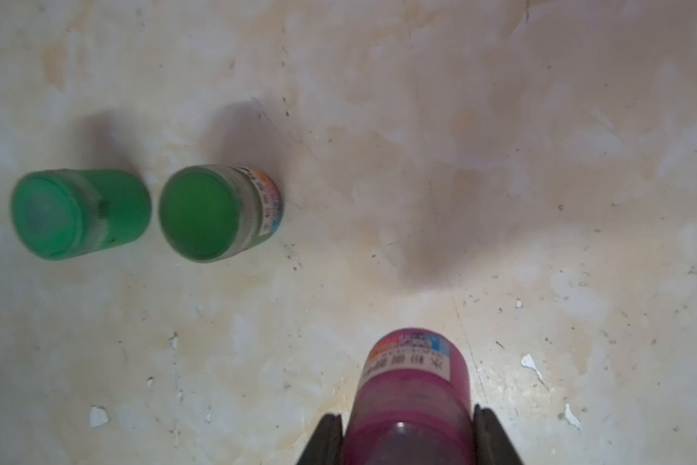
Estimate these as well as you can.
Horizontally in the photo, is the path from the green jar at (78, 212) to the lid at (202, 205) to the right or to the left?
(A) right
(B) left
(A) right
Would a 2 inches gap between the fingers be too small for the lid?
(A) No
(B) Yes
(A) No
